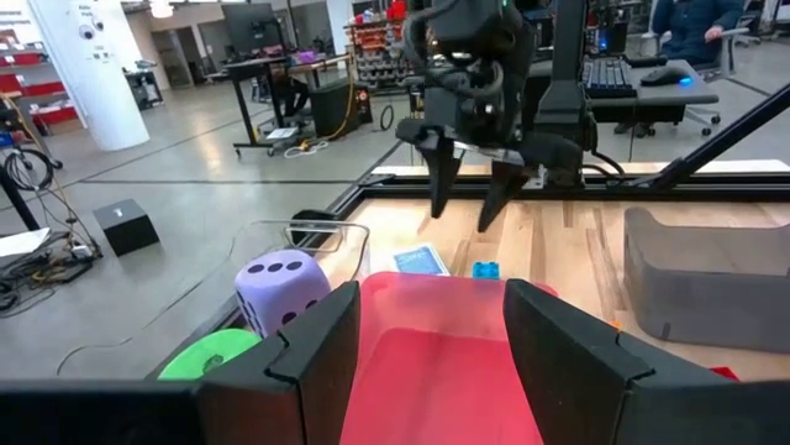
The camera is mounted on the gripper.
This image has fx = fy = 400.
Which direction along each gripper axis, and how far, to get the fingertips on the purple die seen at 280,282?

Left: 12.8 centimeters, down: 13.3 centimeters, forward: 25.7 centimeters

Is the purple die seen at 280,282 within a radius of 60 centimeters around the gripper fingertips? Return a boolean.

True

